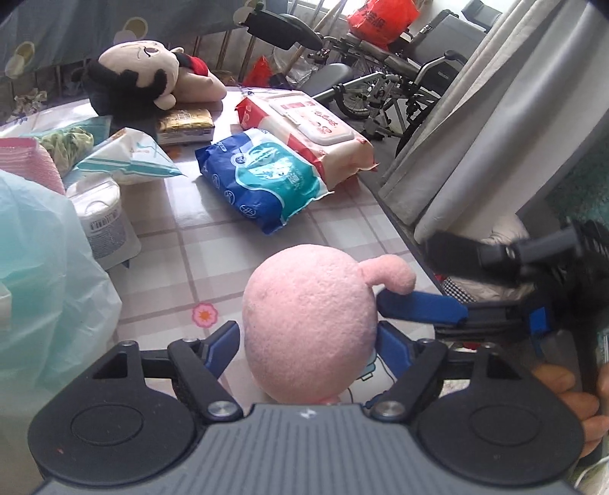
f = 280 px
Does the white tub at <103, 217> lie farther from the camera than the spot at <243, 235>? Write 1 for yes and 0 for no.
0
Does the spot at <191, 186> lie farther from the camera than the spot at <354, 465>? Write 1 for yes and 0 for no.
1
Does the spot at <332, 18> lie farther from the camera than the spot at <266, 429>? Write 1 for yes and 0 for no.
1
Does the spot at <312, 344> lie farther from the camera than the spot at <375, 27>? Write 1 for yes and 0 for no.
0
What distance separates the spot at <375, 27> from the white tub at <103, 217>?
1283 millimeters
